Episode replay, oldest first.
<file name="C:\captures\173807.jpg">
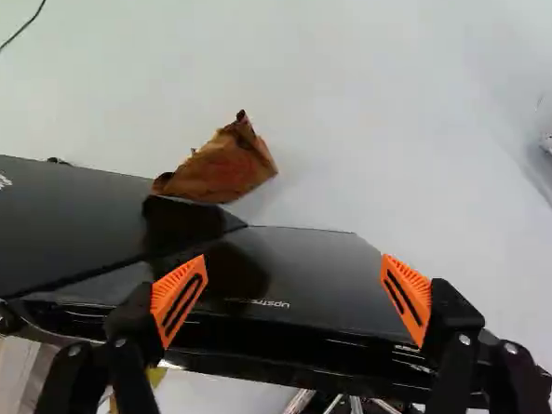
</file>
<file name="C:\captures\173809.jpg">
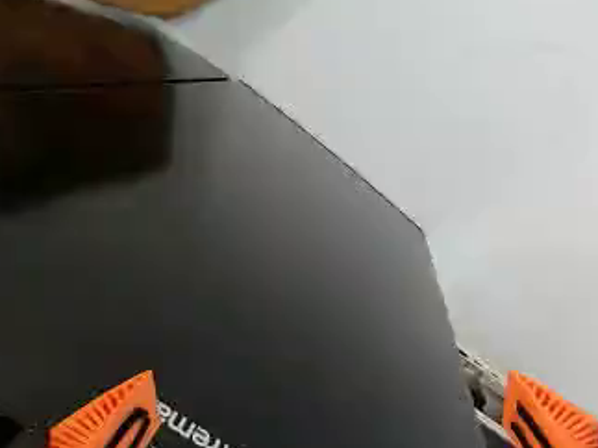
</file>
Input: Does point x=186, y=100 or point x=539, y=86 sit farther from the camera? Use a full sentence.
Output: Of point x=186, y=100 and point x=539, y=86, the one farther from the camera is point x=539, y=86.
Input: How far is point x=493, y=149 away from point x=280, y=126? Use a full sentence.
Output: The 3D distance between point x=493, y=149 and point x=280, y=126 comes to 40.9 cm.
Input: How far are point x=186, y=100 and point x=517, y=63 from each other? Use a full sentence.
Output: Between point x=186, y=100 and point x=517, y=63, the distance is 59.0 cm.
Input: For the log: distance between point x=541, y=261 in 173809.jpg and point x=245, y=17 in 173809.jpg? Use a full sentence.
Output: The distance of point x=541, y=261 in 173809.jpg from point x=245, y=17 in 173809.jpg is about 75.4 cm.
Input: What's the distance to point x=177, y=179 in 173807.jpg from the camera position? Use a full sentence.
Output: Point x=177, y=179 in 173807.jpg is at a depth of 73.7 cm.
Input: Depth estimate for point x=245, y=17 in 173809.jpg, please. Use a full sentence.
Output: Relative to the camera, point x=245, y=17 in 173809.jpg sits at a depth of 87.7 cm.
